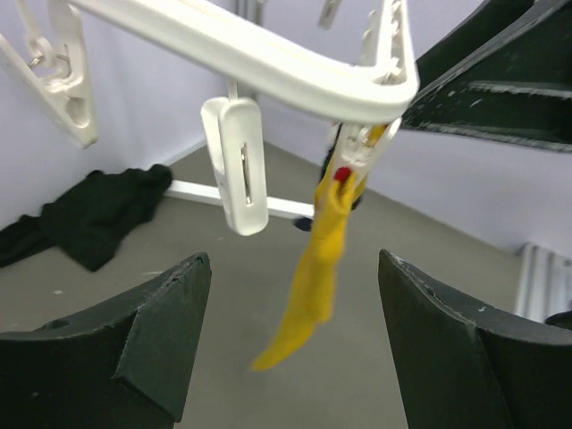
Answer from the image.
**Question:** Pixel (350,165) to the free clip @ (237,165), how far?
**Answer:** 4.7 centimeters

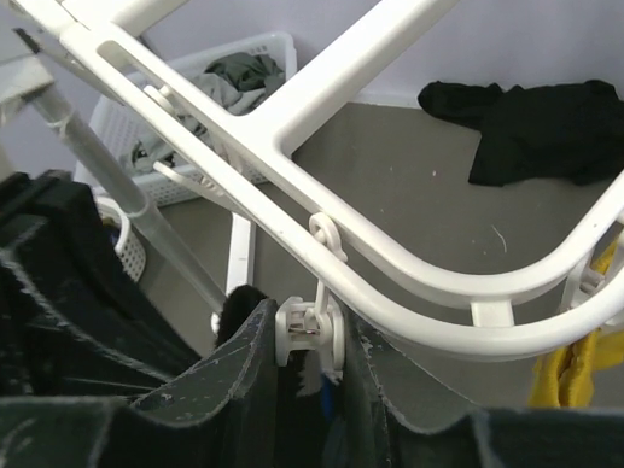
**Question:** Pixel (255,434) to pixel (578,163), how far?
**Answer:** 58.9 centimeters

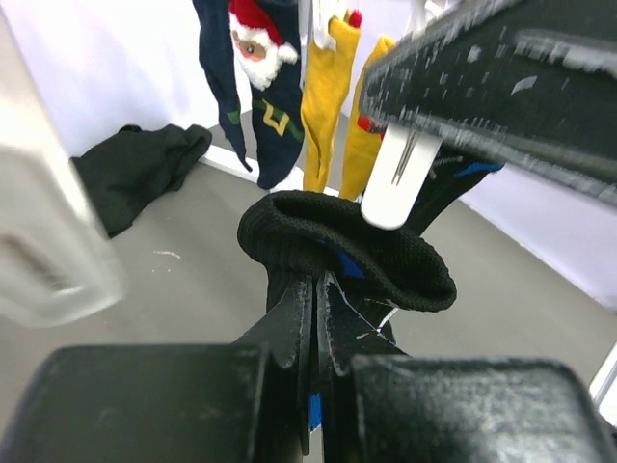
**Question:** The black sock @ (386,265) to the Santa sock @ (255,58), how far?
**Answer:** 25.3 centimeters

